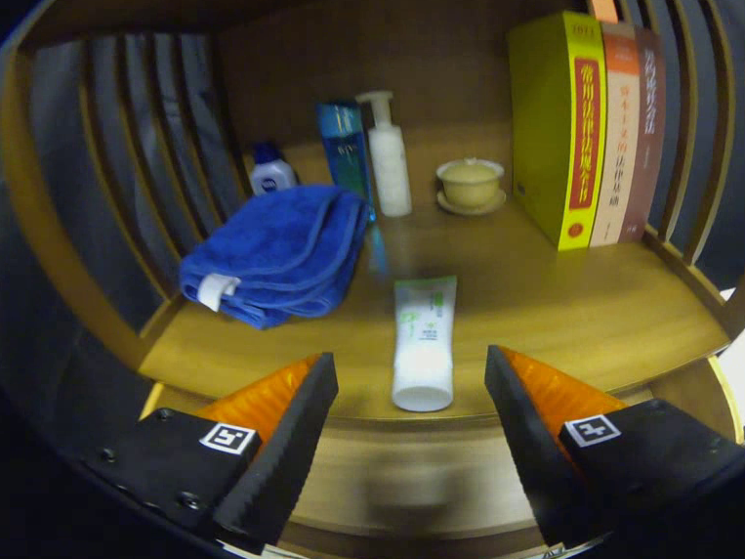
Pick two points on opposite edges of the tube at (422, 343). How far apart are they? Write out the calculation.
Actual size ≈ 3.7 cm
Opposite edges: (394, 343), (452, 344)
Size in pixels = sqrt((452 - 394)^2 + (344 - 343)^2) = 58 px
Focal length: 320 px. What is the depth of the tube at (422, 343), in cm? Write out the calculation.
Distance = focal length * actual size / size in pixels = 320 * 3.7 / 58 = 20.4 cm
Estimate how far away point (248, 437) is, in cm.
6.3
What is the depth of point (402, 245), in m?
0.369
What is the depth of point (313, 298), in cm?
25.3
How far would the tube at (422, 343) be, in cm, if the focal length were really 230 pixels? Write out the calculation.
Distance = focal length * actual size / size in pixels = 230 * 3.7 / 58 = 14.7 cm
